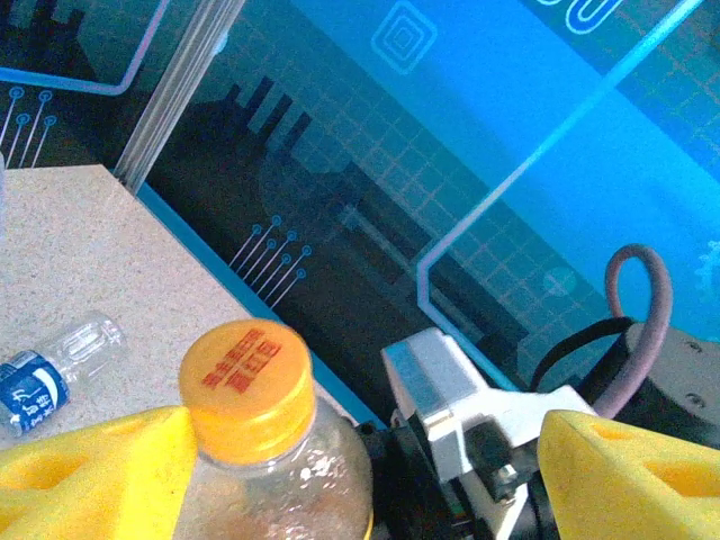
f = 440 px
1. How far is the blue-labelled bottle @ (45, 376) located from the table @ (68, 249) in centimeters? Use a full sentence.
The segment joining the blue-labelled bottle @ (45, 376) and the table @ (68, 249) has a length of 25.3 cm.
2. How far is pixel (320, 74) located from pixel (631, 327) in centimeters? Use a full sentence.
The segment joining pixel (320, 74) and pixel (631, 327) has a length of 59.2 cm.
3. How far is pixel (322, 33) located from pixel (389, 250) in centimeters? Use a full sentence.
The segment joining pixel (322, 33) and pixel (389, 250) has a length of 33.8 cm.
